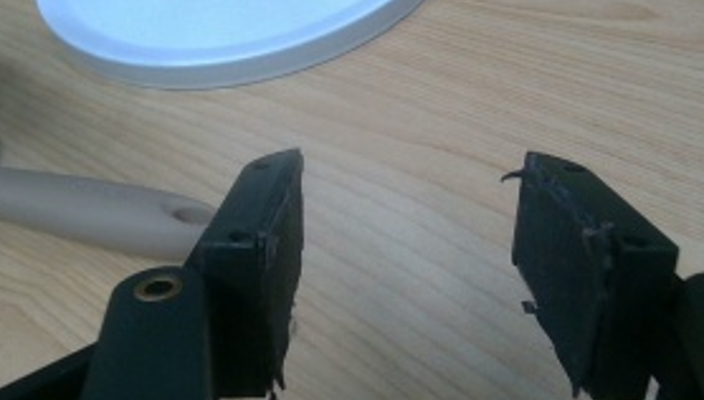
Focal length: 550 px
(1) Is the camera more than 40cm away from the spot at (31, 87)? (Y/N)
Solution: N
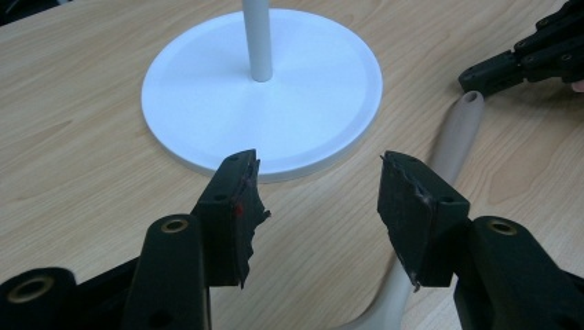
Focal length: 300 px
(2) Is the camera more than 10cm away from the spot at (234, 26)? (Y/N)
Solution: Y
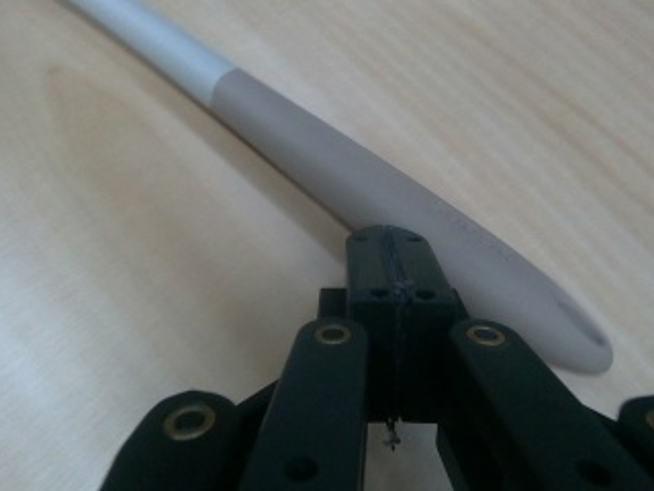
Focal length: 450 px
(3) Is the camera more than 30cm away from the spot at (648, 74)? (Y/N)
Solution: N
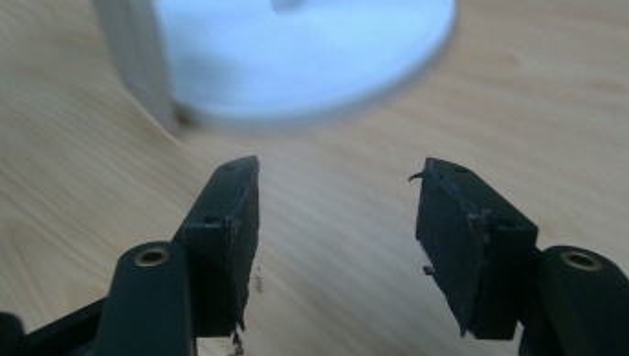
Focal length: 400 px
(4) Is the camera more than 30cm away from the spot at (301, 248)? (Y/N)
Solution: N
